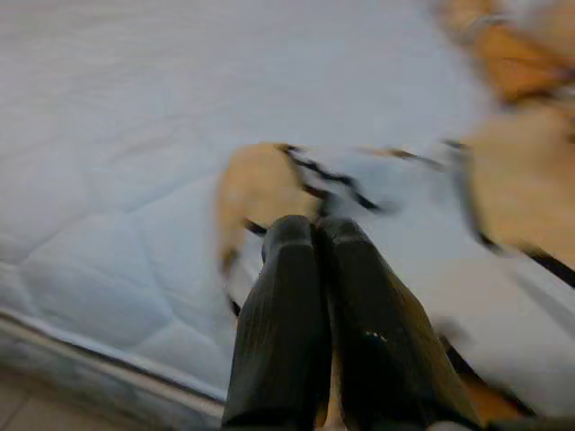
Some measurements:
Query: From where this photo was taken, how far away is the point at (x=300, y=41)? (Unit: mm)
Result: 460
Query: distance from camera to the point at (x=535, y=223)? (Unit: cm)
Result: 19.8
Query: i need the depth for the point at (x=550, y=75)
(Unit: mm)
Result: 296
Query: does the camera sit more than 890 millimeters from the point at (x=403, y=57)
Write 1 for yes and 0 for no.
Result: 0
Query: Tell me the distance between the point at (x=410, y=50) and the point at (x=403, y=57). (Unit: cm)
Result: 1.9
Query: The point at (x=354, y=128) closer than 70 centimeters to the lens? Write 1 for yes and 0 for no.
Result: 1
